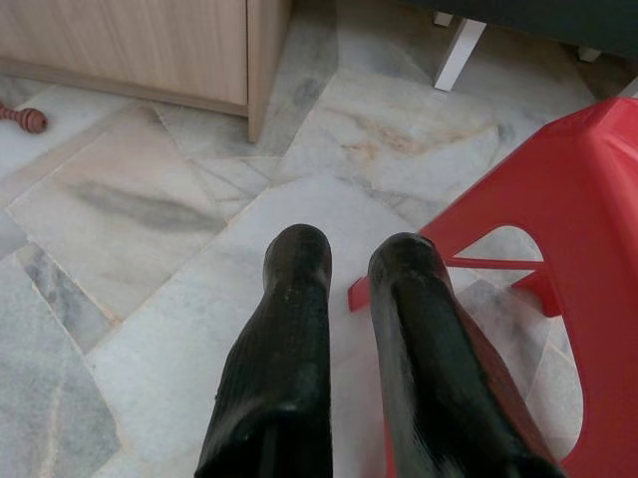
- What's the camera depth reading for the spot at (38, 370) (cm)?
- 53 centimeters
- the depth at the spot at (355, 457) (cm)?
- 54 centimeters
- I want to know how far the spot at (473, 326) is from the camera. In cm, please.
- 7 centimeters
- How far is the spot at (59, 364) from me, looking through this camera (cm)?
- 53 centimeters
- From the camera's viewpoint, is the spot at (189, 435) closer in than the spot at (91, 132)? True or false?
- true
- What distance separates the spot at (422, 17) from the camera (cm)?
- 102 centimeters
